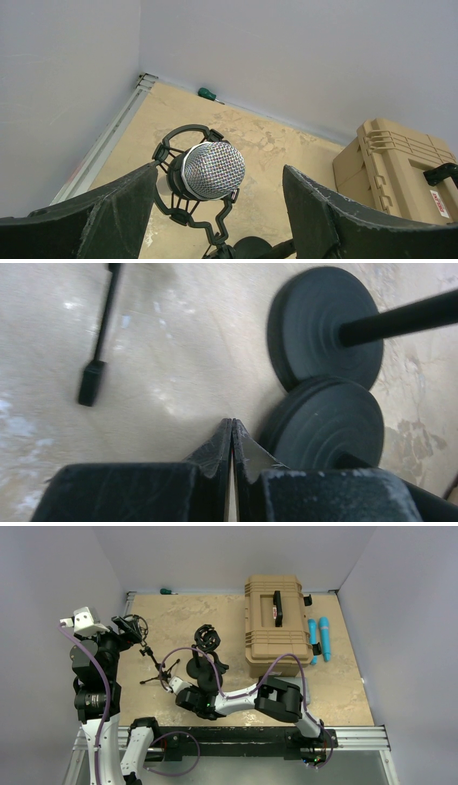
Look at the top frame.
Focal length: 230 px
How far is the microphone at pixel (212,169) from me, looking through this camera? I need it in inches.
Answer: About 7.2 inches
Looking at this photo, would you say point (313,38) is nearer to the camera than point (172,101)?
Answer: Yes
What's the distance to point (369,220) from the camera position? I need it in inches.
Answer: About 2.6 inches
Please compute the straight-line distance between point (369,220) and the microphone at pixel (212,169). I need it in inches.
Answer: About 5.1 inches
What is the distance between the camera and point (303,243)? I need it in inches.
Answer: About 4.2 inches
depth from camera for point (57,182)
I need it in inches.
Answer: About 18.8 inches
